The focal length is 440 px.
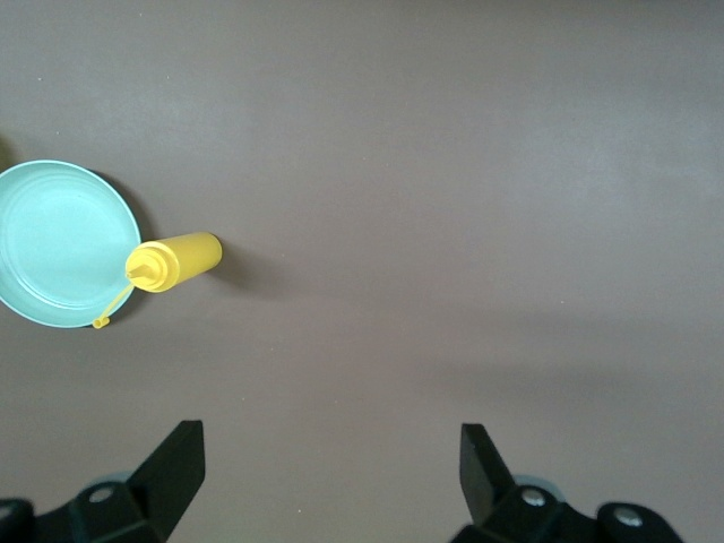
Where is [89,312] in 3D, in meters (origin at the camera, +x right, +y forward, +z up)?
(-0.342, 0.541, -0.049)

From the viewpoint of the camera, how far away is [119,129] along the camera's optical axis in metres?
0.517

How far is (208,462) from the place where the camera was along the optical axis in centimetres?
59.1

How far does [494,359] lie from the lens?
0.560 metres

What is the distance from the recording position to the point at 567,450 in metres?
0.582

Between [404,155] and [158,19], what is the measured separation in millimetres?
320

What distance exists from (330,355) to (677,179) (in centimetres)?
47.3

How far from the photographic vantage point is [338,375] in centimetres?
56.6

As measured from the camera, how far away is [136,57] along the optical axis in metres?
0.502

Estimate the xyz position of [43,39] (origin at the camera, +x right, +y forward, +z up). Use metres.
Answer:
(-0.370, 0.501, 0.270)

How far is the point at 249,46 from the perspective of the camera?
49.9 cm

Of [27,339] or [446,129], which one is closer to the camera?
[446,129]

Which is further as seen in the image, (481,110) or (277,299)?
(277,299)

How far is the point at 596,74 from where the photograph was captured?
0.500m

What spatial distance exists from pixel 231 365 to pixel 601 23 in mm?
602

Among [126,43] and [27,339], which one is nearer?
[126,43]

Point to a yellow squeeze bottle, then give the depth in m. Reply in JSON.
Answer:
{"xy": [175, 264], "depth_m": 0.405}

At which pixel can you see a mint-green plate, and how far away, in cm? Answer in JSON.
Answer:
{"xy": [57, 243], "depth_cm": 53.8}

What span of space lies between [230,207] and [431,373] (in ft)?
1.074
